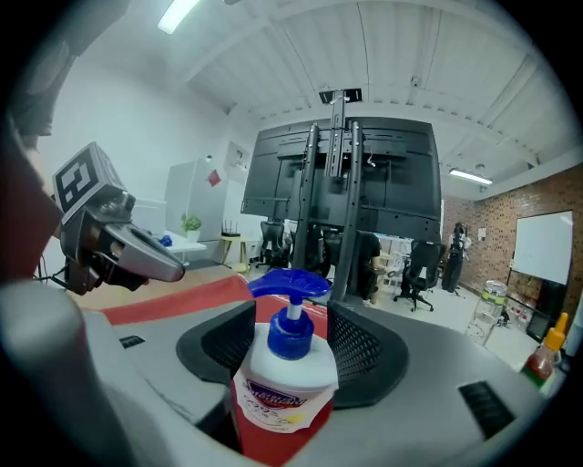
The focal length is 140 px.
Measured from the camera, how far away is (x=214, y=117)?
1667mm

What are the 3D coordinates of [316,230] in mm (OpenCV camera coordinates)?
(355, -37, 1883)

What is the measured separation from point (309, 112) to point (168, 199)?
2.46 metres

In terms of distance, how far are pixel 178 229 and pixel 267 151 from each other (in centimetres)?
116.6

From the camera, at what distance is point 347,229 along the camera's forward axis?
540mm

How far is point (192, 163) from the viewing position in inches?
45.29

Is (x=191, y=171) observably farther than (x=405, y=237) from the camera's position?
Yes

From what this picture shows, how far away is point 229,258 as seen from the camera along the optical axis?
2.10m

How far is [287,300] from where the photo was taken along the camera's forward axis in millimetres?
406

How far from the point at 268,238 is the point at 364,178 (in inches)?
88.52

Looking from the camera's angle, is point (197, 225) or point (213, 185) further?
point (213, 185)

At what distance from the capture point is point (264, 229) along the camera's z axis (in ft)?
8.89

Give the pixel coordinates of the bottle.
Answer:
(284, 388)

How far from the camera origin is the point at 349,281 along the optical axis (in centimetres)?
119.8

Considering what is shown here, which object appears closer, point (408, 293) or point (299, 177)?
point (299, 177)

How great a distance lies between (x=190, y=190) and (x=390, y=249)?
501.2 centimetres

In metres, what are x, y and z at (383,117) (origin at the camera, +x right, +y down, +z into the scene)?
(0.553, -0.695, 0.588)

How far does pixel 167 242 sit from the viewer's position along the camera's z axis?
0.65m
